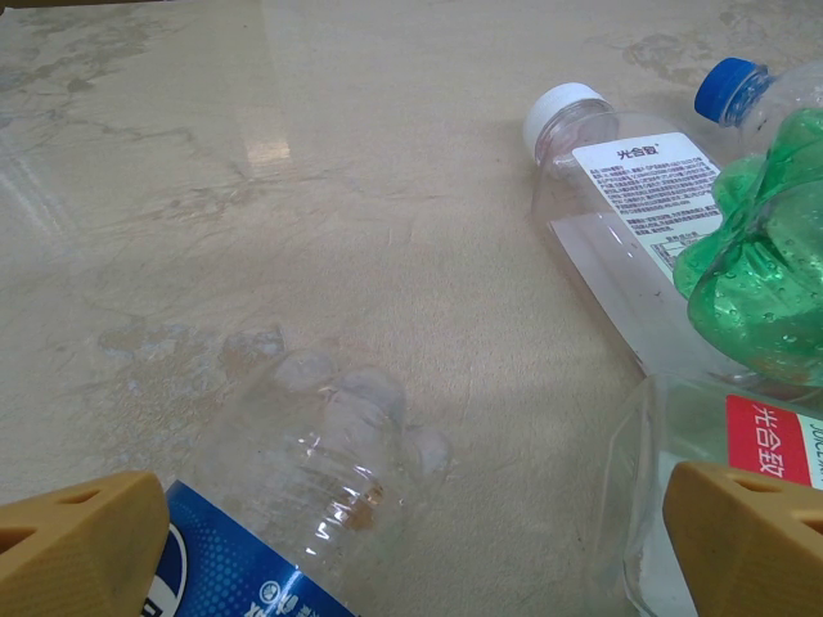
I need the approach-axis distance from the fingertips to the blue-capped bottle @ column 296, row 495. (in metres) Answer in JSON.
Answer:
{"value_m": 0.046}
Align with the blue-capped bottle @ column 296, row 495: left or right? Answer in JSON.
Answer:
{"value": "left"}
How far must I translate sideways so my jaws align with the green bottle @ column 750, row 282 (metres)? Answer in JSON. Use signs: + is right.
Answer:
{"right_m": 0.072}
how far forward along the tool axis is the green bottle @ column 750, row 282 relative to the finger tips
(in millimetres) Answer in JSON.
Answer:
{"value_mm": 29}
